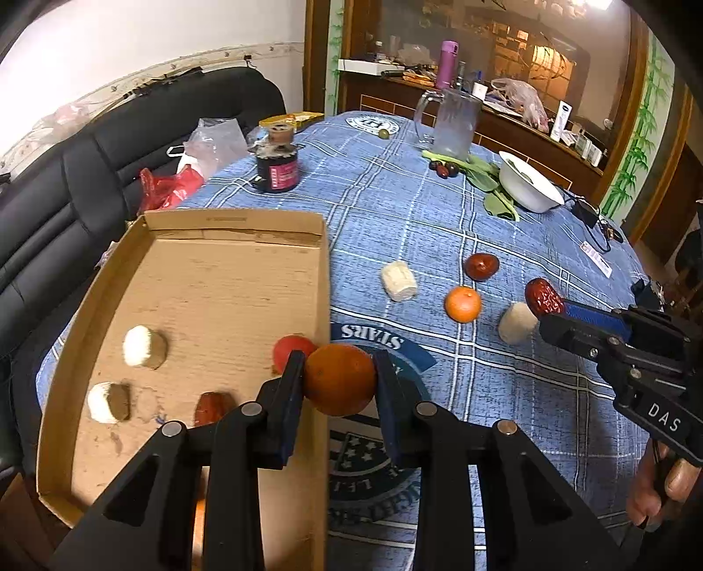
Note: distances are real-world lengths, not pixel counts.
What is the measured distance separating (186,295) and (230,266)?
5.1 cm

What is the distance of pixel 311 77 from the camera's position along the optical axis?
1.133 m

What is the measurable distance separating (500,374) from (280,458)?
204 mm

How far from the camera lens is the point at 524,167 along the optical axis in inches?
15.69

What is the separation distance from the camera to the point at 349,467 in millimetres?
148

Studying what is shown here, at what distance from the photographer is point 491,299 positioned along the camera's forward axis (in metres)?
0.250

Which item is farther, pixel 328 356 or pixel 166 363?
pixel 166 363

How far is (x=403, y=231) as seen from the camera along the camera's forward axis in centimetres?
29.5

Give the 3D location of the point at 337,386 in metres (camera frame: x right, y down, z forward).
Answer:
(0.000, 0.038, 0.099)

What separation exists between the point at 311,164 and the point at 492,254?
0.289 metres

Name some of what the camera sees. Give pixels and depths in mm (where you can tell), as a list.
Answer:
- cherry tomato (288, 348)
- glass pitcher (452, 123)
- black sofa (110, 145)
- cardboard tray (229, 281): 230 mm
- dark jar (276, 169): 315 mm
- smooth red date (482, 265): 248 mm

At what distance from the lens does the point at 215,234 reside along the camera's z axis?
0.259 meters

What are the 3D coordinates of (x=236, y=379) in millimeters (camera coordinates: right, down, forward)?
(-71, 64, 173)

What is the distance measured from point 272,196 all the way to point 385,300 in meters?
0.205

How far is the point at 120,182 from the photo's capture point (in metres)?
0.677

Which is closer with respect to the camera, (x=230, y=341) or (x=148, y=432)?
(x=148, y=432)

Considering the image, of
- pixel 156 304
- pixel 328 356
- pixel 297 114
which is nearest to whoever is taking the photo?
pixel 328 356

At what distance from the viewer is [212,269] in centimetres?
23.7
